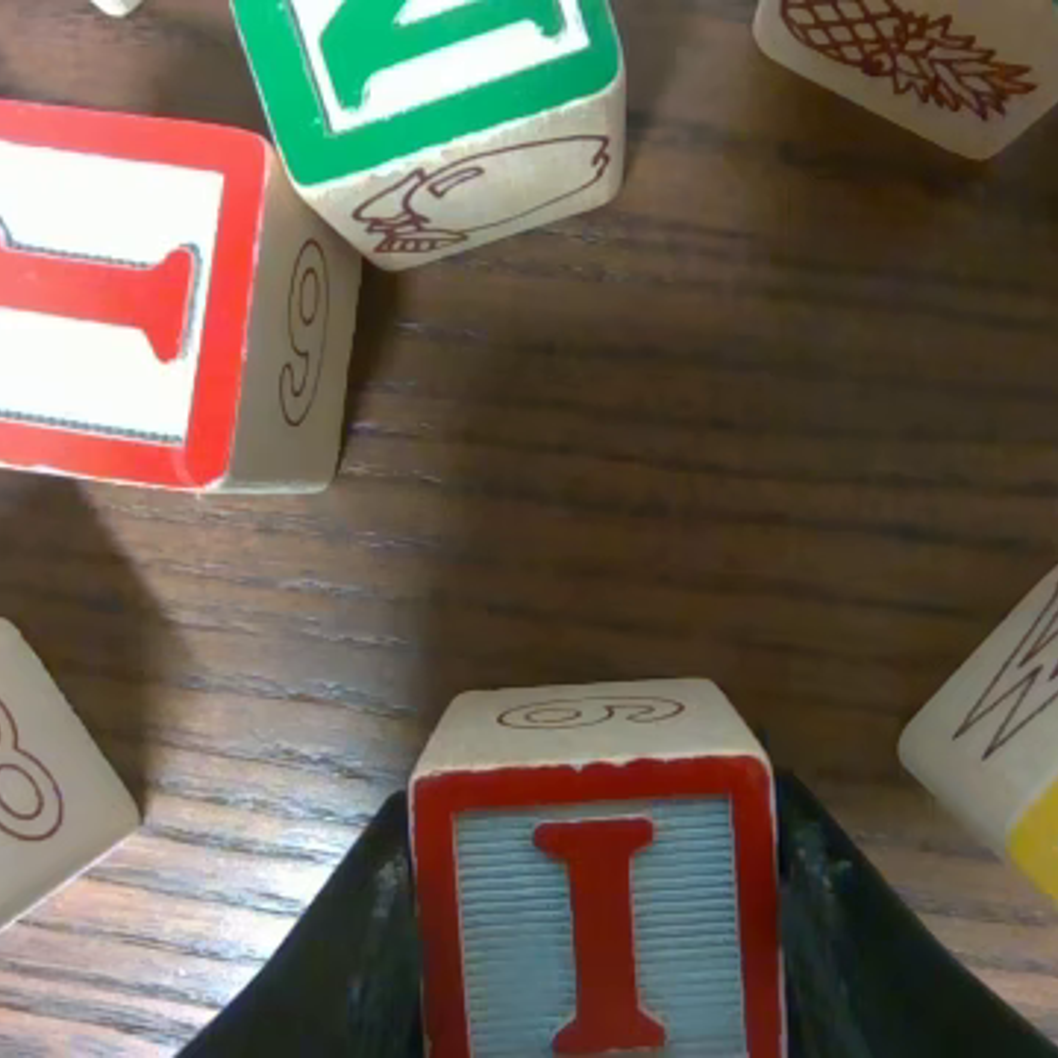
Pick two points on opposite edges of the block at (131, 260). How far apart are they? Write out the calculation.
Actual span ≈ 3.0 cm
Opposite edges: (105, 480), (148, 119)
Apparent span = √((148 - 105)² + (480 - 119)²) = 364 px
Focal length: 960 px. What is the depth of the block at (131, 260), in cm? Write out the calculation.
Distance from the camera = focal length × actual span / apparent span = 960 × 3.0 / 364 = 7.9 cm
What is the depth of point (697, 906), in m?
0.080
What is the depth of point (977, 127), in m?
0.098
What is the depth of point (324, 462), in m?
0.104
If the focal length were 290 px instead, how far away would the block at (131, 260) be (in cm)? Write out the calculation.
Distance from the camera = focal length × actual span / apparent span = 290 × 3.0 / 364 = 2.4 cm
